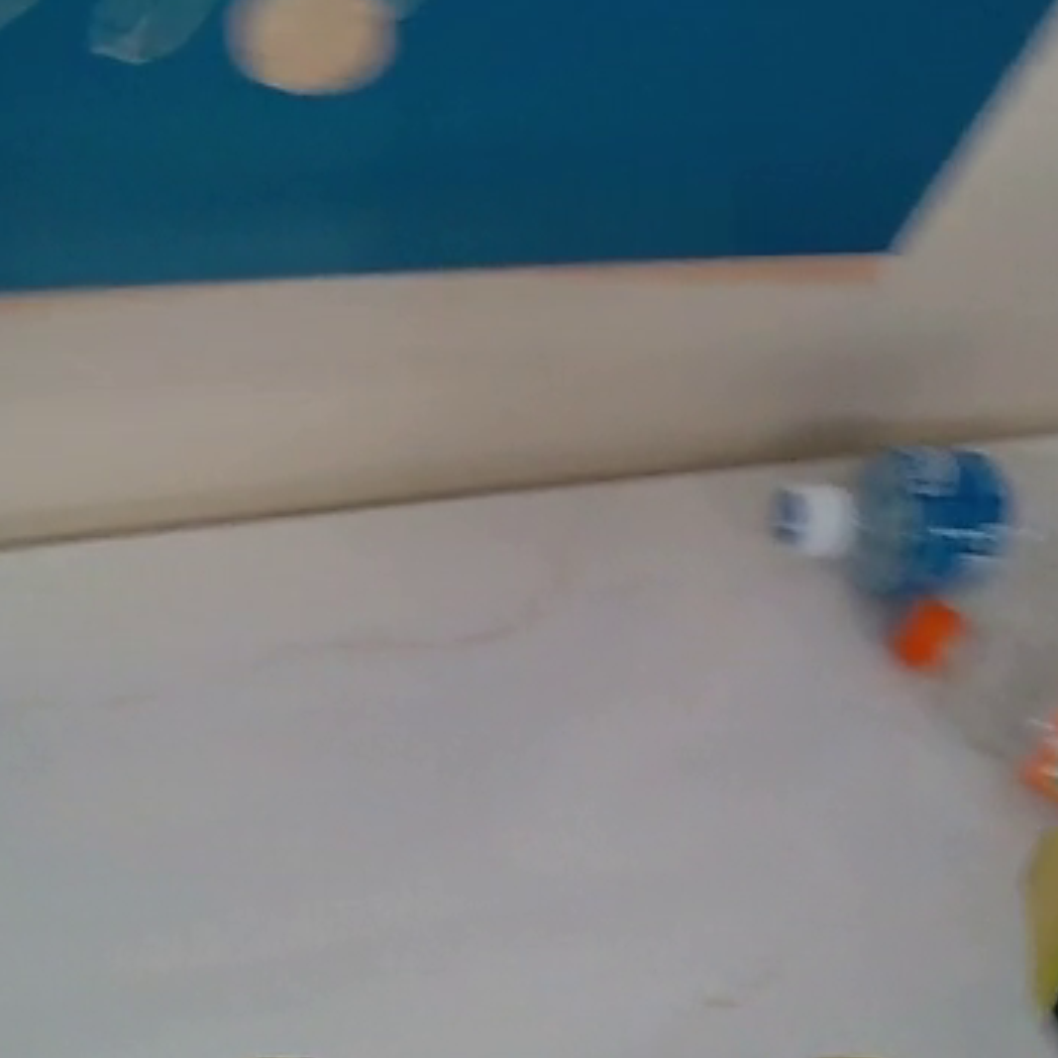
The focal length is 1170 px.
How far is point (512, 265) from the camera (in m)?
0.392
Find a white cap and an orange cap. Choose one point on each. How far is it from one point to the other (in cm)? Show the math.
White cap: at (812, 518), depth ≈ 49.1 cm
Orange cap: at (931, 625), depth ≈ 50.6 cm
Difference in the image plane ≈ 7.1 cm
Depth difference = 50.6 − 49.1 = 1.5 cm
Total distance = √(difference in the image plane² + depth difference²) = √(7.1² + 1.5²) = 7.3 cm
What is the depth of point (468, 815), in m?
0.445
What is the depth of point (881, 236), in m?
0.429
